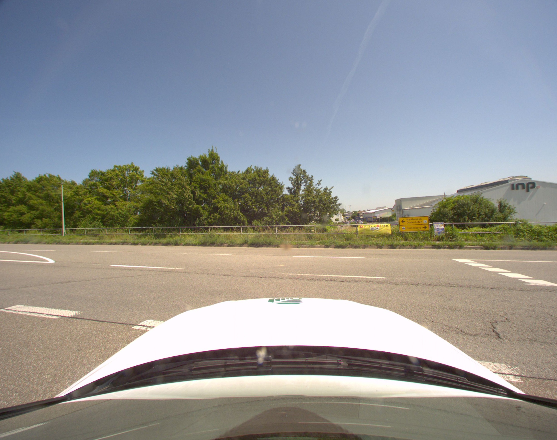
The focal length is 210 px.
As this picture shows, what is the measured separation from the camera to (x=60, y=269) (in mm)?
7241

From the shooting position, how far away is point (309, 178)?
21214 mm

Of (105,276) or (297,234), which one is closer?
(105,276)

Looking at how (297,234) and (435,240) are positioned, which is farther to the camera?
(297,234)

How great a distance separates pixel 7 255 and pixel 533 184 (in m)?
67.1

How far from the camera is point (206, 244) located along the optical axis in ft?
47.5

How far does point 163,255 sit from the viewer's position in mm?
9892

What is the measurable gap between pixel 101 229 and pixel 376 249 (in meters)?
26.6

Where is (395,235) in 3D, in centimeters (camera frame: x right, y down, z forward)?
(660, 97, 1211)

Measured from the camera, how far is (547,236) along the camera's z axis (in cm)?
1208

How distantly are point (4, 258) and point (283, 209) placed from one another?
649 inches

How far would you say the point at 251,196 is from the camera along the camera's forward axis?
22113 mm

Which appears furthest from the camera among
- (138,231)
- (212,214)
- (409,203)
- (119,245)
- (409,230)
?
(409,203)

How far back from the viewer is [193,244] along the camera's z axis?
579 inches

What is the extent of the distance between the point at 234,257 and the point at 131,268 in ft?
11.7

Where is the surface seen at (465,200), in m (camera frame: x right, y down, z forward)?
(20.55, -2.02, 23.40)

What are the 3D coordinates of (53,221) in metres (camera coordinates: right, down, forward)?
(-31.48, 0.34, 28.64)

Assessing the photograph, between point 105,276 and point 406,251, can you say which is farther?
point 406,251

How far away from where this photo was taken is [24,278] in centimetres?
604

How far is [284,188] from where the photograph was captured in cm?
2121

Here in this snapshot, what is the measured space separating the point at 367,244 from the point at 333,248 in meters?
2.05

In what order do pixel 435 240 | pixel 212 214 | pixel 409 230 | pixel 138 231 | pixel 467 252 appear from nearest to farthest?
pixel 467 252 → pixel 435 240 → pixel 409 230 → pixel 212 214 → pixel 138 231

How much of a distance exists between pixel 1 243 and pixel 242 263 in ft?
97.7
